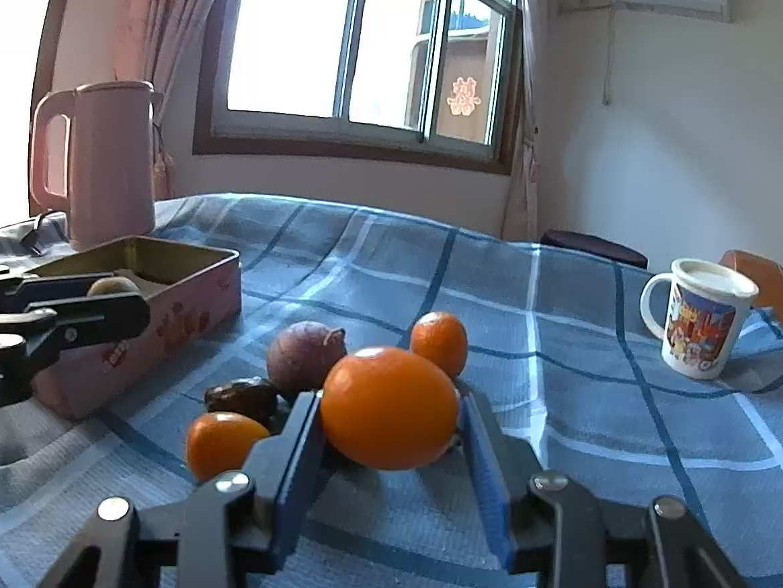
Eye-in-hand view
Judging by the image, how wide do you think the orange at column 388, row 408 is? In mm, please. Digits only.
37

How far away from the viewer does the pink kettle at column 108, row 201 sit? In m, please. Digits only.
0.440

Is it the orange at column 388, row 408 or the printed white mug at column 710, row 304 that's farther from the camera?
printed white mug

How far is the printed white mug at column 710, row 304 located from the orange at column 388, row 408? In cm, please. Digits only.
33.8

